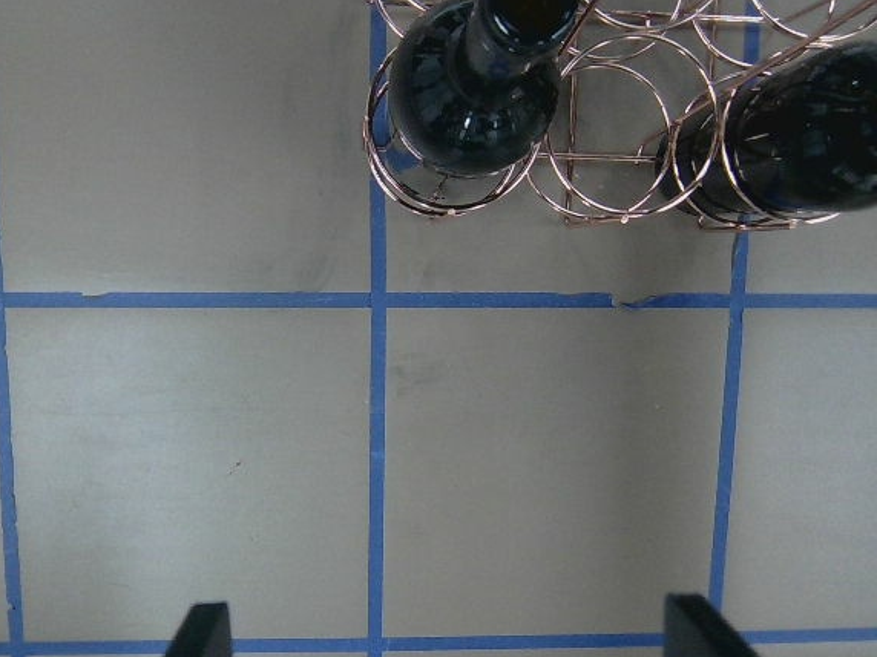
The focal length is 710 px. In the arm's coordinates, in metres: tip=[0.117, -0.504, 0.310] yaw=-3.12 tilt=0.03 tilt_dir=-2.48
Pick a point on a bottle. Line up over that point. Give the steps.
Bottle: pixel (472, 72)
Where the gripper would land: (397, 405)
Offset right in the picture ≈ 0.021 m
Offset up in the picture ≈ 0.150 m
Picture right, in the arm's axes = (cos(yaw), sin(yaw)) = (cos(-3.12), sin(-3.12)) = (-1.000, -0.022)
Picture up, in the arm's axes = (-sin(yaw), cos(yaw)) = (0.022, -1.000)
Move = offset right × picture right + offset up × picture up = 0.021 × (-1.000, -0.022) + 0.150 × (0.022, -1.000) = (-0.018, -0.150) m
Target = tip + move = (0.117, -0.504) + (-0.018, -0.150) = (0.099, -0.654) m
Length of the move = √((-0.018)² + (-0.150)²) = 0.151 m
Lined up before the move (within 0.02 m)? 0.151 ≥ 0.02, so no
